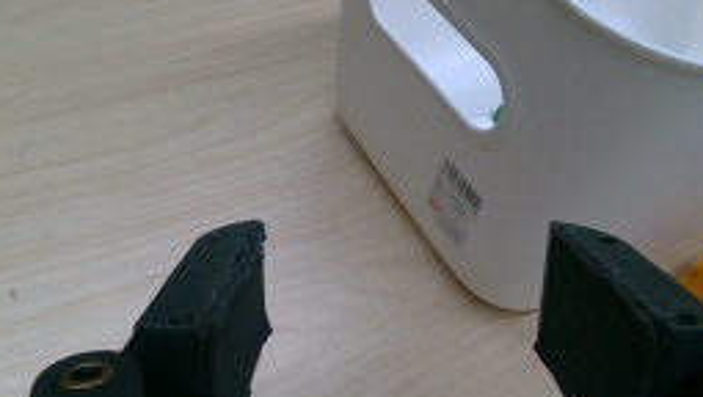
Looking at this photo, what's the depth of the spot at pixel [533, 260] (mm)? The camera is 226 mm from the spot at pixel [533, 260].
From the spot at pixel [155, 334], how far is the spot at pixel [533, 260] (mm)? Just about 180 mm.
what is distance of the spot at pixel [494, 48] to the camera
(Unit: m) Looks like 0.19 m.
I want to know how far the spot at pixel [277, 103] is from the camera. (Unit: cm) Looks like 34 cm.
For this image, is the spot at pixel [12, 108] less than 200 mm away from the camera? no
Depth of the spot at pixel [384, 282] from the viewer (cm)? That's 27 cm.
